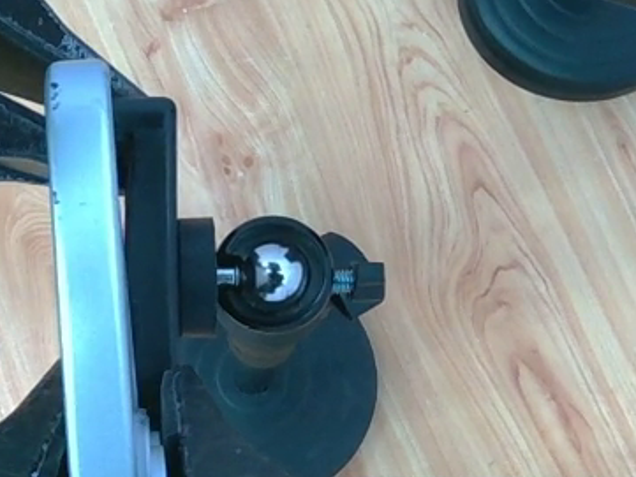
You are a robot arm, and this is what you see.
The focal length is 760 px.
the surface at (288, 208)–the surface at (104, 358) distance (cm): 29.9
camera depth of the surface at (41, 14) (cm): 13.6
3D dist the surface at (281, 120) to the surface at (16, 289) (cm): 15.8
